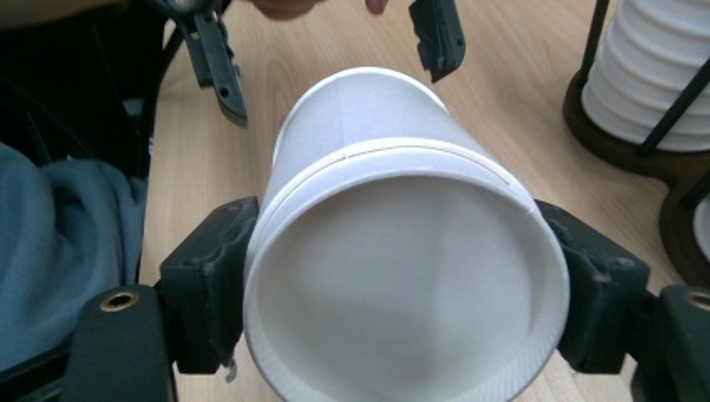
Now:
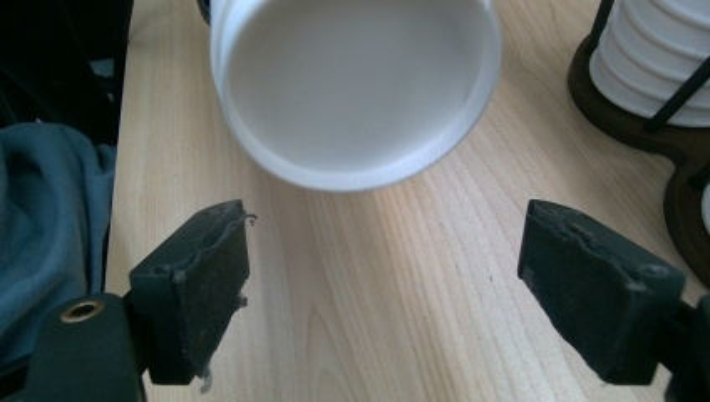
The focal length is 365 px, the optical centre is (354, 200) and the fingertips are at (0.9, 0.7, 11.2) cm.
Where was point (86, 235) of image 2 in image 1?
[121, 261]
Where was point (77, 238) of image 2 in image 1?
[114, 264]
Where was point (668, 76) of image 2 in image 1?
[652, 106]
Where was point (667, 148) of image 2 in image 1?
[658, 171]
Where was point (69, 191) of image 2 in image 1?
[107, 221]
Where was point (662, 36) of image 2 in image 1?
[642, 71]
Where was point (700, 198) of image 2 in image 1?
[692, 218]
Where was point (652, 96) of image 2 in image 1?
[639, 124]
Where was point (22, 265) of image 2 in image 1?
[66, 290]
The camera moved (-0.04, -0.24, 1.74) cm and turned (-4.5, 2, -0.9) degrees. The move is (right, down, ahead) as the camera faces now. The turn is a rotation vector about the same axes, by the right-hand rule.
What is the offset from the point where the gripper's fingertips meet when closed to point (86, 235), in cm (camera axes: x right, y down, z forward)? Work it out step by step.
In image 1: (121, 261)
Lens distortion: small
Corrected for the turn = (121, 261) rotated by (4.5, -2, 0.9) degrees = (104, 229)
Parallax in x = 104 - 86 = 18 px
Pixels from centre = 104 - 354 = -250 px
Depth = (focal length * move right - pixels from centre * move ahead) / parallax = (365 * (-0.04) - (-250) * 1.74) / 18 = (-14.6 - (-435)) / 18 = 420.4 / 18 = 23.4 cm
Right of the camera ≈ -17.4 cm
Down from the camera ≈ 2.2 cm
From the fingertips = (right, down, depth) - fingertips = (-17.4, 2.2, 23.4) - (0.9, 0.7, 11.2) = (-18.3, 1.5, 12.2) cm
Between the fingers? no
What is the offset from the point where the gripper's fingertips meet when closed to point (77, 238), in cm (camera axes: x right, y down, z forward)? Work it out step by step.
In image 1: (114, 264)
Lens distortion: small
Corrected for the turn = (114, 264) rotated by (4.5, -2, 0.9) degrees = (97, 232)
Parallax in x = 97 - 77 = 20 px
Pixels from centre = 97 - 354 = -257 px
Depth = (focal length * move right - pixels from centre * move ahead) / parallax = (365 * (-0.04) - (-257) * 1.74) / 20 = (-14.6 - (-447.18)) / 20 = 432.58 / 20 = 21.6 cm
Right of the camera = (x - centre x) * depth / focal length = (77 - 354) * 21.6 / 365 = -16.4 cm
Down from the camera = (y - centre y) * depth / focal length = (238 - 200) * 21.6 / 365 = 2.2 cm
From the fingertips = (right, down, depth) - fingertips = (-16.4, 2.2, 21.6) - (0.9, 0.7, 11.2) = (-17.3, 1.5, 10.4) cm
Between the fingers? no
